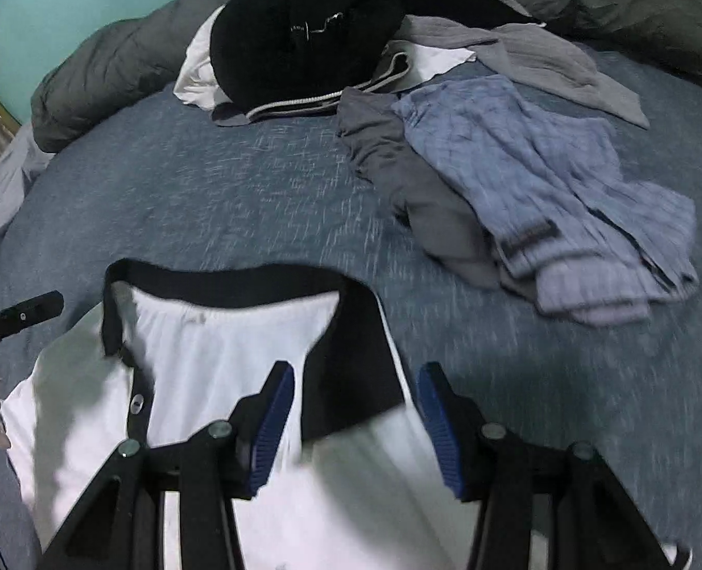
Prompt: What's the spatial distance between the white polo shirt @ [234, 348] and the point at [518, 63] in inches?
Response: 18.0

Prompt: which one closer to camera, the point at [455, 467] or the point at [203, 243]?
Response: point at [455, 467]

Prompt: depth from camera for the white polo shirt @ [234, 348]
Give it in inches.
Response: 7.5

Prompt: Order the point at [409, 251] and the point at [518, 63] by distance to the camera: which is closest?
Response: point at [409, 251]

